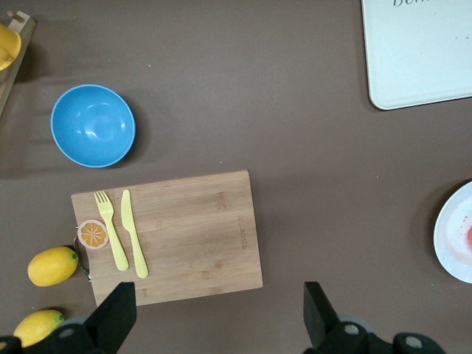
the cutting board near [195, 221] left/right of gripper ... left
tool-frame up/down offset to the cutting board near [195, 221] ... down by 4.9 cm
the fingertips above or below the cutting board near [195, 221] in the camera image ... below
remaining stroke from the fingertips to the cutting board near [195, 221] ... 37.3 cm
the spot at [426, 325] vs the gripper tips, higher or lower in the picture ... lower
